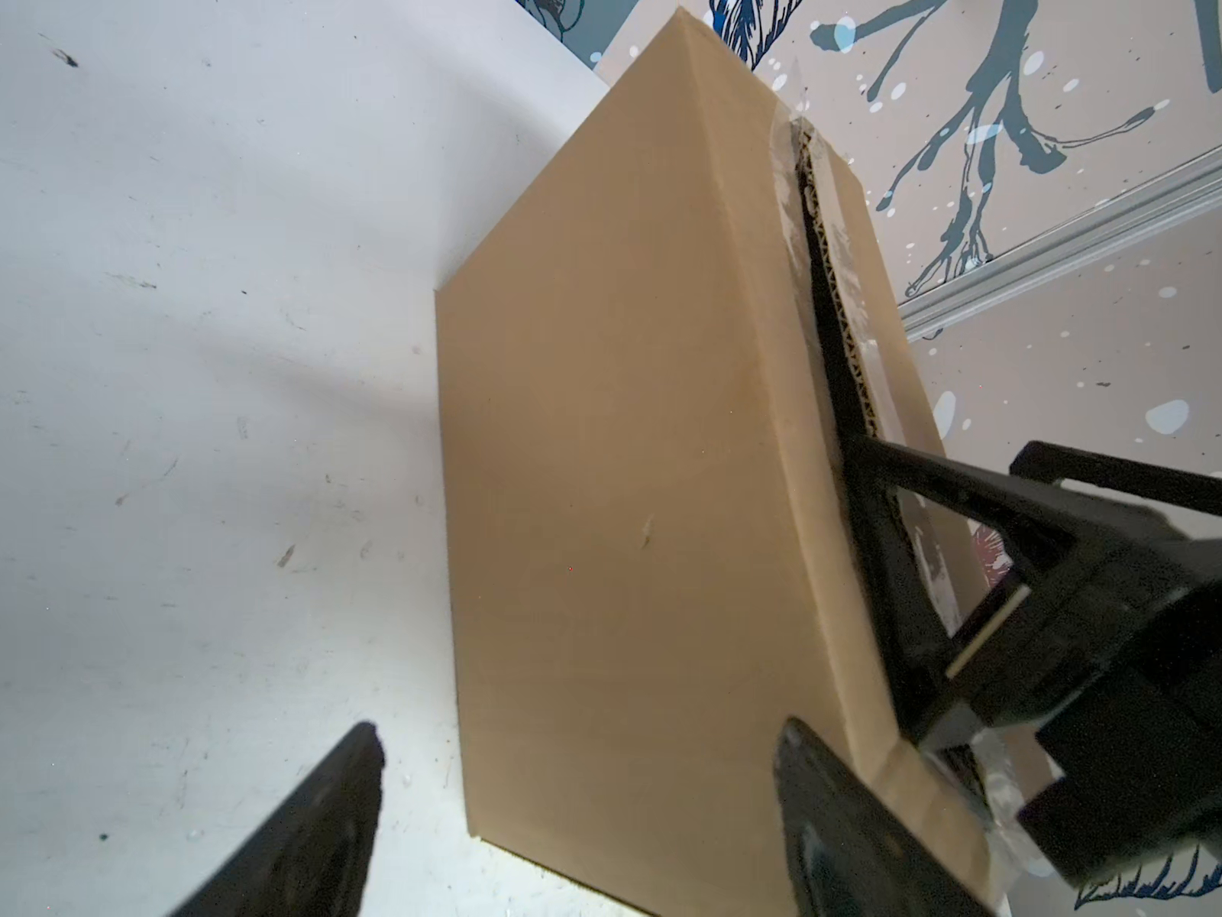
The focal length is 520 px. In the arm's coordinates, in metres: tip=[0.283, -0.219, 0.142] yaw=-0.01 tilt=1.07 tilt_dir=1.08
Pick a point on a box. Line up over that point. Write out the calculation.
Box: pixel (663, 616)
Going straight down, the gripper lands at: (337, 724)
Offset right in the image ≈ 0.041 m
Offset up in the image ≈ 0.025 m
Image right, in the arm's axes = (cos(yaw), sin(yaw)) = (cos(-0.01), sin(-0.01)) = (1.000, -0.010)
Image up, in the arm's axes = (-sin(yaw), cos(yaw)) = (0.010, 1.000)
Move = offset right × image right + offset up × image up = 0.041 × (1.000, -0.010) + 0.025 × (0.010, 1.000) = (0.041, 0.025) m
Target = tip + move = (0.283, -0.219) + (0.041, 0.025) = (0.324, -0.194) m
Distance to move = √(0.041² + 0.025²) = 0.048 m
Lined up already (within 0.02 m)? 0.048 ≥ 0.02, so no
